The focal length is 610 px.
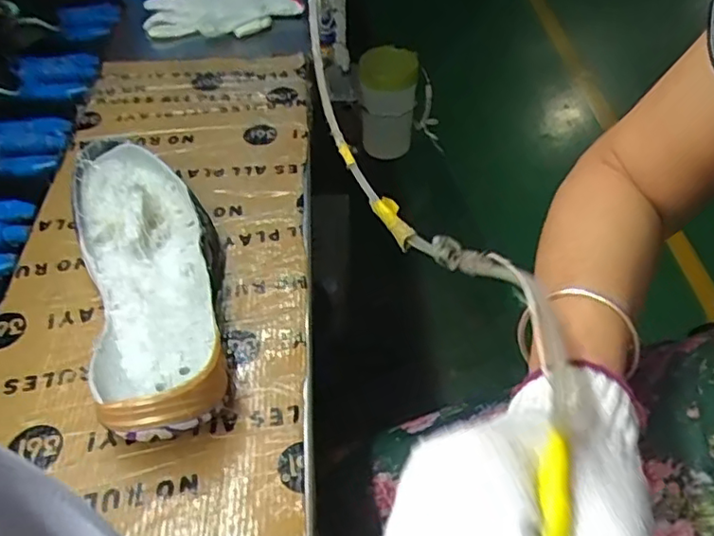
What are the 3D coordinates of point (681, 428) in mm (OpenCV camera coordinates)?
(183, 90, 345)

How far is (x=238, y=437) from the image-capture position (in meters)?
0.392

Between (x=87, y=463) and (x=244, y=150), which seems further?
(x=244, y=150)

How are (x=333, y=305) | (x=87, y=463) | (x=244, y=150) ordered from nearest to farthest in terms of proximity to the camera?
(x=87, y=463)
(x=244, y=150)
(x=333, y=305)

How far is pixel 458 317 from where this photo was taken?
4.502 feet

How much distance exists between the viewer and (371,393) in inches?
53.72

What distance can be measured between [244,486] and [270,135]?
357 mm

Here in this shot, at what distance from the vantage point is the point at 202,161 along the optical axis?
0.583 metres

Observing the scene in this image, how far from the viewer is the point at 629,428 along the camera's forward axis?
0.798ft

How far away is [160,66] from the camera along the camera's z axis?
26.76 inches

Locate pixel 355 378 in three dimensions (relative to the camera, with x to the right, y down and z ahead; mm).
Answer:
(-3, 242, 1345)

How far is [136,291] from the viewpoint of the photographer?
1.401ft

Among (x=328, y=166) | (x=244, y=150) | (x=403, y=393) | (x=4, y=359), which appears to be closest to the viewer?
(x=4, y=359)

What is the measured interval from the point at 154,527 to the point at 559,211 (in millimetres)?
307

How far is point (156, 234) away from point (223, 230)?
0.208 feet

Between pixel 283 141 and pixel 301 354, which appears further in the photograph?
pixel 283 141

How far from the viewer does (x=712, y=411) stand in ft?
1.068

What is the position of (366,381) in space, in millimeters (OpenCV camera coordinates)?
(22, 250, 1351)

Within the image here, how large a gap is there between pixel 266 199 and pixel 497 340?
97.9 centimetres

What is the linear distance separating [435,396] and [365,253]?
391 mm

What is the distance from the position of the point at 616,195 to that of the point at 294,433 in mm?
246

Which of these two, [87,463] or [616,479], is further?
[87,463]

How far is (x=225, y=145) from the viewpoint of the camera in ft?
1.954
